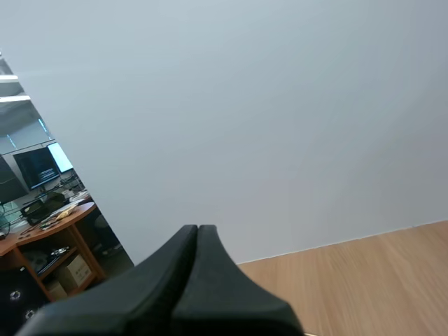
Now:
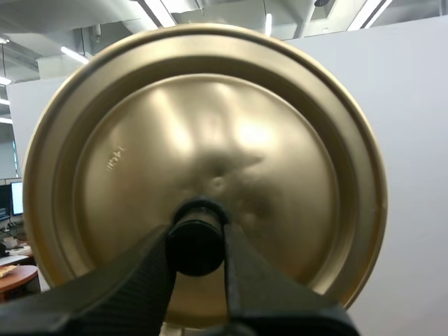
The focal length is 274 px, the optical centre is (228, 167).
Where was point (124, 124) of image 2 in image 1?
out of view
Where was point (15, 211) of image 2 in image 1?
[62, 169]
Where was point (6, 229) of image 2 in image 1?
[60, 185]
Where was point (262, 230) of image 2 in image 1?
out of view
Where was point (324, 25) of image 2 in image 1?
out of view
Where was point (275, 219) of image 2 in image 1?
out of view
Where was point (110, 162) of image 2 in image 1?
out of view
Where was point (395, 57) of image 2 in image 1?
out of view
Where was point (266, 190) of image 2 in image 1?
out of view
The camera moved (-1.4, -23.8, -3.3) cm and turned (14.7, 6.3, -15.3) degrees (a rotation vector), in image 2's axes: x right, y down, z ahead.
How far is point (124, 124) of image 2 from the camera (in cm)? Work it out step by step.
In image 1: out of view, so can't triangulate
Estimated depth ~ 14.4 cm
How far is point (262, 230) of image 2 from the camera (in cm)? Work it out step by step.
In image 1: out of view, so can't triangulate
Estimated depth ~ 15.0 cm
